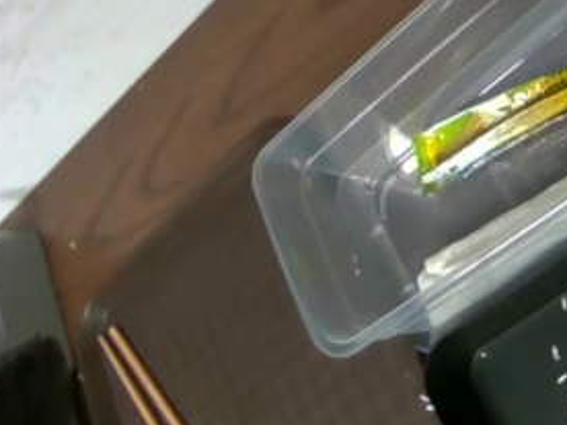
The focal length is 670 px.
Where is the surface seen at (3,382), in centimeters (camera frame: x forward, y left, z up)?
(9.3, 3.5, -2.1)

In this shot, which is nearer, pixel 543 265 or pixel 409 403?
pixel 543 265

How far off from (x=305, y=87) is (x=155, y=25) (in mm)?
176

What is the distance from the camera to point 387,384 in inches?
17.14

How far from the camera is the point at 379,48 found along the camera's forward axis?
35.4 cm

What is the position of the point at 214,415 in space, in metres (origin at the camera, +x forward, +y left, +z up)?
(0.534, 0.049, -0.153)

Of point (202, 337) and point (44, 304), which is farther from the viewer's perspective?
point (44, 304)

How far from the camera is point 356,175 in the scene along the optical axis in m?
0.44

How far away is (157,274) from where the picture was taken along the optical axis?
60.0 centimetres

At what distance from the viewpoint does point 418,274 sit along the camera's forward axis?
1.387 ft

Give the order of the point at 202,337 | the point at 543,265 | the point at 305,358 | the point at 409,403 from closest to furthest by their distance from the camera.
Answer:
1. the point at 543,265
2. the point at 409,403
3. the point at 305,358
4. the point at 202,337

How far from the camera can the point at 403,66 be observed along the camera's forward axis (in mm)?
368

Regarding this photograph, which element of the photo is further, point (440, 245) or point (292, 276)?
point (440, 245)

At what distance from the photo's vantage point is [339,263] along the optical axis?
0.40 meters

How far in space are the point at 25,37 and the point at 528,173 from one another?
0.43 m

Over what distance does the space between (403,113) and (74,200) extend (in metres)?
0.41

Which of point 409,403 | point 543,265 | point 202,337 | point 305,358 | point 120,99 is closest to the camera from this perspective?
point 543,265

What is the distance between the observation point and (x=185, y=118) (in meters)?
0.60

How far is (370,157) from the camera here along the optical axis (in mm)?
430

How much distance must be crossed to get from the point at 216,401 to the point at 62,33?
1.076 ft

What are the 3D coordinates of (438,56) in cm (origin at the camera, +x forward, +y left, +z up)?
(37.0, -8.9, 9.0)

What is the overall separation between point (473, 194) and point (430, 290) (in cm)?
9.4

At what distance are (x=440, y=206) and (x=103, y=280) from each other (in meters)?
0.36
